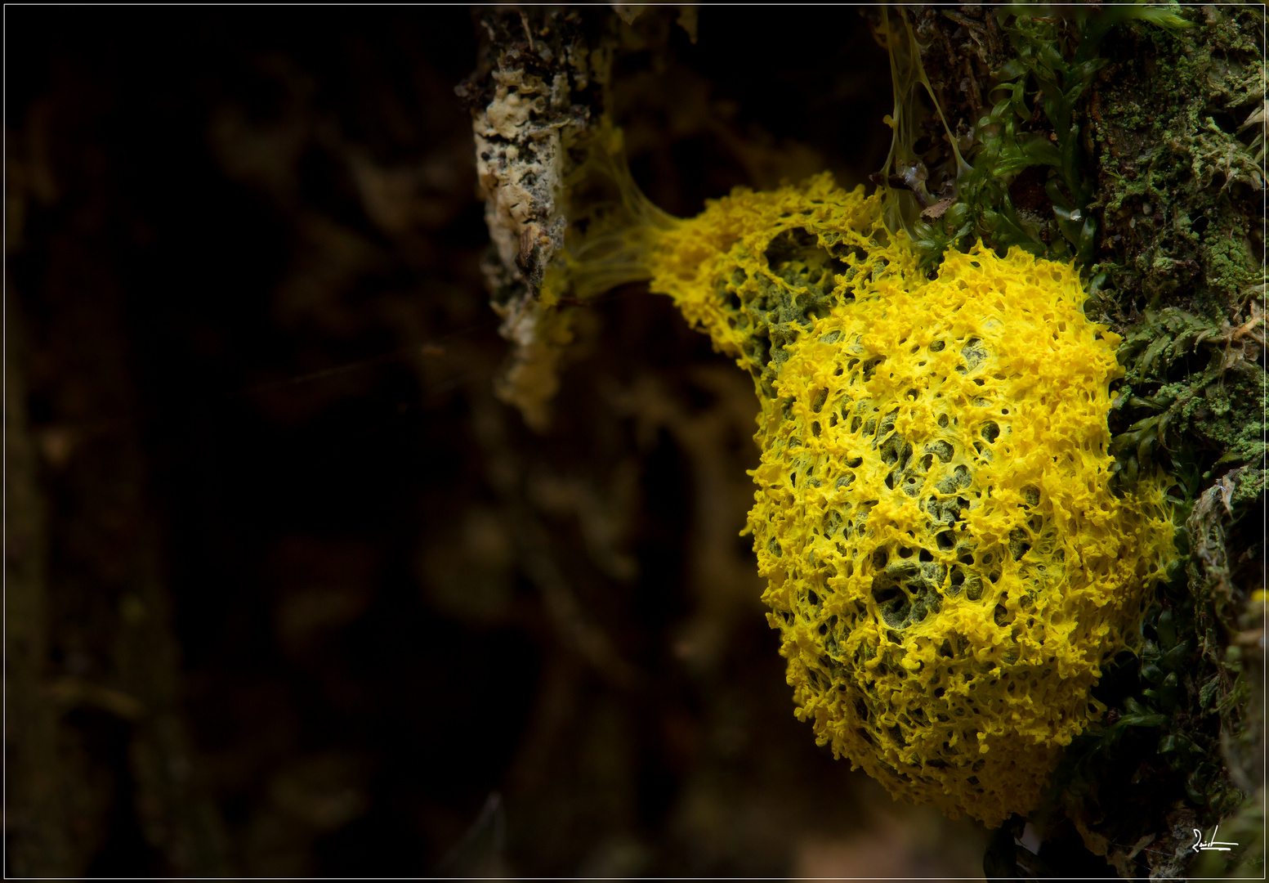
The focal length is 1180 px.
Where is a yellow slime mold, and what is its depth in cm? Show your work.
Location: (920, 484)
Opposite edges: (788, 190), (1042, 789)
Size in the image = sqrt((1042 - 788)^2 + (789 - 190)^2) = 651 px
Physical size: about 6.0 cm
Depth = focal length * physical size / size in the image = 1180 * 6.0 / 651 = 10.9 cm
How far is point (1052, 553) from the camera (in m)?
0.105
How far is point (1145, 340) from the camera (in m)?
0.110
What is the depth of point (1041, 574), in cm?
10.5
